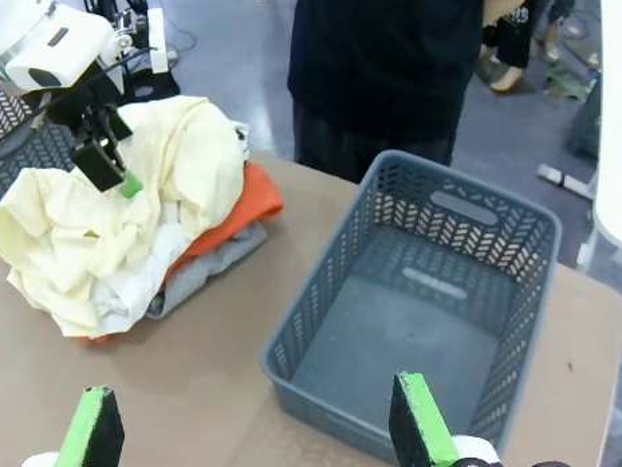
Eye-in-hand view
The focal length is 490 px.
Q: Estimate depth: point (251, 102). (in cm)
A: Approximately 216.7 centimetres.
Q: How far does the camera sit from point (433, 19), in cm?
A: Approximately 67.2 centimetres.
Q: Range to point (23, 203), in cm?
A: Approximately 48.3 centimetres.
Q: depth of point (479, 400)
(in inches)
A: Approximately 19.9 inches.
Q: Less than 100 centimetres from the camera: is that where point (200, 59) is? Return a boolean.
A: False
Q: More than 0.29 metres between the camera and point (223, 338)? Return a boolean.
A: True
